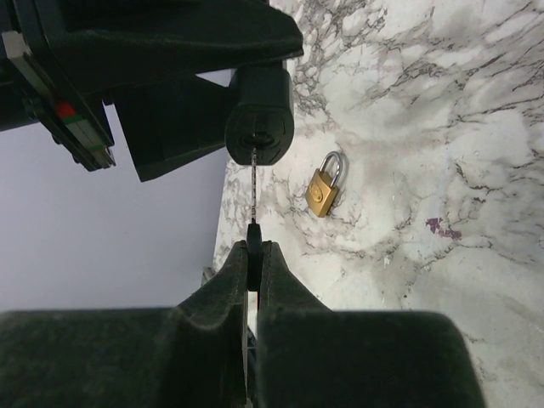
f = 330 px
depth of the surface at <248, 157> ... 0.155 m.
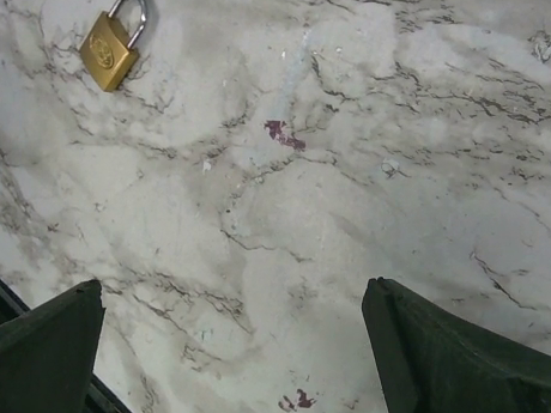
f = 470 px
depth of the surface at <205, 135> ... 0.256 m.
